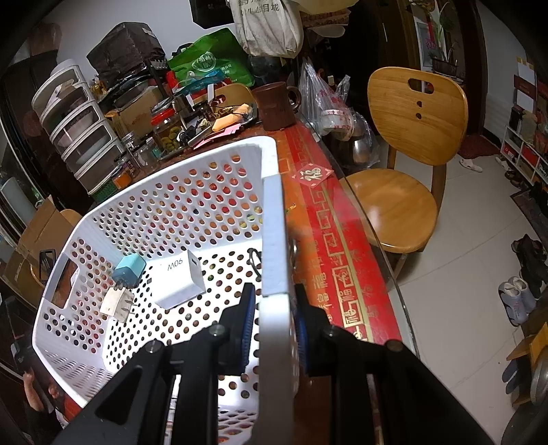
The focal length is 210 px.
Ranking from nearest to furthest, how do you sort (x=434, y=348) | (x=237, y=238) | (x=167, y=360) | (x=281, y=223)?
(x=167, y=360) → (x=281, y=223) → (x=237, y=238) → (x=434, y=348)

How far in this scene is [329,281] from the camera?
0.201 m

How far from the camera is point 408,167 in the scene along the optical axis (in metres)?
1.229

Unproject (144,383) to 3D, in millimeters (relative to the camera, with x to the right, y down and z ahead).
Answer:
(-43, 50, 48)

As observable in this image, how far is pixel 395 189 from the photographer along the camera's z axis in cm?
71.8

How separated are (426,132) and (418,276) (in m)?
0.676

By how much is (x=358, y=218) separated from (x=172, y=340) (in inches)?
10.23

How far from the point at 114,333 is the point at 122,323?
0.026 meters

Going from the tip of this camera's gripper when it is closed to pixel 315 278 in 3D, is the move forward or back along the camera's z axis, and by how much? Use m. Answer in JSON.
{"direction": "forward", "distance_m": 0.078}

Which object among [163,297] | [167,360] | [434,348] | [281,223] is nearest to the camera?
[167,360]

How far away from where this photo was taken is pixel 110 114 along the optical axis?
71.6 centimetres

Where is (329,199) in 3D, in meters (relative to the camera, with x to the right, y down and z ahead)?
(0.078, -0.048, 0.277)

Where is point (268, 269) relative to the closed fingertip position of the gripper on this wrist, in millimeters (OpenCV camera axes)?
(-3, -22, -41)

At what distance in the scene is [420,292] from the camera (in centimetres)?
80.4

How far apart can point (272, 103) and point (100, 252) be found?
48.5 centimetres

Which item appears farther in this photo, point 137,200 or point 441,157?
point 441,157

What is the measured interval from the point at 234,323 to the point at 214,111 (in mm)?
814

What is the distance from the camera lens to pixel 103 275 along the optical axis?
0.245 metres

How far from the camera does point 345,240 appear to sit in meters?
0.226

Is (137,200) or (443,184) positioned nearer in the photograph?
(137,200)

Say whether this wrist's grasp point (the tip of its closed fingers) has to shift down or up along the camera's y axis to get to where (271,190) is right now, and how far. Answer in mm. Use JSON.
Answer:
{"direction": "up", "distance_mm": 62}

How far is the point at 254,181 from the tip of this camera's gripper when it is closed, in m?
0.115

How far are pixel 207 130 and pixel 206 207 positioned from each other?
0.438 metres

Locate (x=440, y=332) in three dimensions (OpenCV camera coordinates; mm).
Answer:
(759, 443, 642)

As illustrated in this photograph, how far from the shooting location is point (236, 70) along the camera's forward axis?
833 mm

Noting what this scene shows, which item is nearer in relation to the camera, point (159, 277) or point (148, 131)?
point (159, 277)

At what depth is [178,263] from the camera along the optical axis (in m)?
0.226
